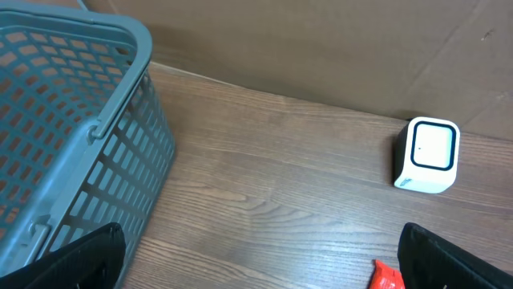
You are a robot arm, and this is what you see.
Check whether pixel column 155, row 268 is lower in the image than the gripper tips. Yes.
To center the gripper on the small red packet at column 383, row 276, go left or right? The answer is right.
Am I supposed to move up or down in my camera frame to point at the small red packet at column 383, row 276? Down from the camera's view.
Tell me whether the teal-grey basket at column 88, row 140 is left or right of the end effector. Should be left.
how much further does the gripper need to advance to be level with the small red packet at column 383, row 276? The small red packet at column 383, row 276 is 8.8in ahead.
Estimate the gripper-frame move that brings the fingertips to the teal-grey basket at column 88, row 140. Move 7.1in to the left, 1.8in down and 7.0in forward.
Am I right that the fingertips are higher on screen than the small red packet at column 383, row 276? Yes.
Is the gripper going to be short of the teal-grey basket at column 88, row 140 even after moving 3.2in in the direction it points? yes
